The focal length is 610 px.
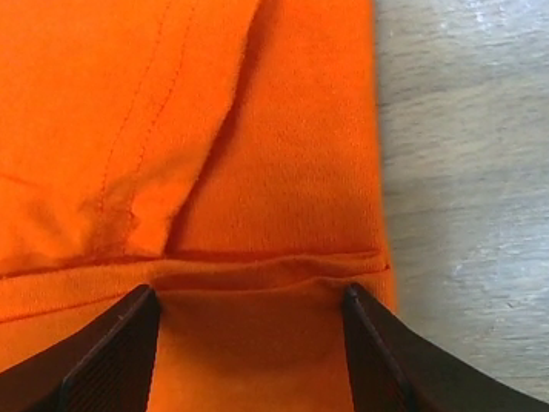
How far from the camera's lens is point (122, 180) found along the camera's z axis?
148 mm

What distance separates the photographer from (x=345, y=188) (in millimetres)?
142

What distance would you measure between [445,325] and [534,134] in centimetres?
5.2

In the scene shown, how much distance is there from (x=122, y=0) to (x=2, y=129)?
0.04 meters

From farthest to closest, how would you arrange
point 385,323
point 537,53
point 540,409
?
point 537,53, point 385,323, point 540,409

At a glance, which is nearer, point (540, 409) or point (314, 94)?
point (540, 409)

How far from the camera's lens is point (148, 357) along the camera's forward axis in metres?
0.14

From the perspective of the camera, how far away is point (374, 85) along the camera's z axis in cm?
14.4

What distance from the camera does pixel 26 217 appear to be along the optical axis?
15.4 centimetres

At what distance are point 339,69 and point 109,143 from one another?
5.8cm

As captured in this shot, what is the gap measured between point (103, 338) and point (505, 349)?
10.2 cm

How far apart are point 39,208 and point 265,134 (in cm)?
6.1

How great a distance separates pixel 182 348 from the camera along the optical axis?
0.16 metres

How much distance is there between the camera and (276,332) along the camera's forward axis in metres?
0.15

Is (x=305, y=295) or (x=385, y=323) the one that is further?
(x=305, y=295)

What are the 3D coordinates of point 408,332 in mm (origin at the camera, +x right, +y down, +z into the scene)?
(25, 23, 110)

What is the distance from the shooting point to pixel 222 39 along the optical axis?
5.42 inches

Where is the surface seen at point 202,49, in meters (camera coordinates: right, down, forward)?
(-0.017, -0.036, 0.139)

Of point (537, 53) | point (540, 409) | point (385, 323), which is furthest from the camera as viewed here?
point (537, 53)

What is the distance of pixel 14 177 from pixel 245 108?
0.204ft

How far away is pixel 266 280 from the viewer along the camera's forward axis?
0.15 metres

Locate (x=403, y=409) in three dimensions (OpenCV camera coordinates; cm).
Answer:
(1.8, 2.8, 8.3)

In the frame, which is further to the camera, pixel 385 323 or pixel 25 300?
pixel 25 300
